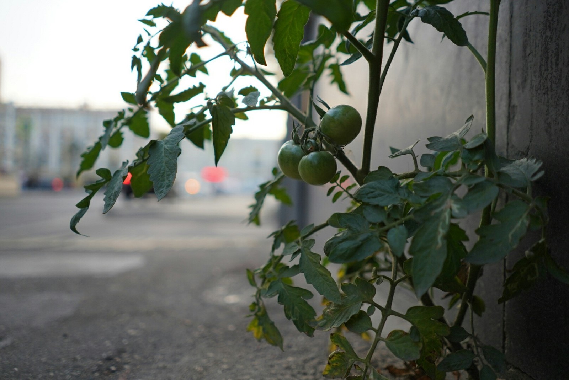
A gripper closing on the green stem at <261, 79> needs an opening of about 0.007m.
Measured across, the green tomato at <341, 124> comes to 0.036m.
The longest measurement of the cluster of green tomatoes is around 0.083m.
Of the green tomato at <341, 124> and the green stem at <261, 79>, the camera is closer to the green tomato.
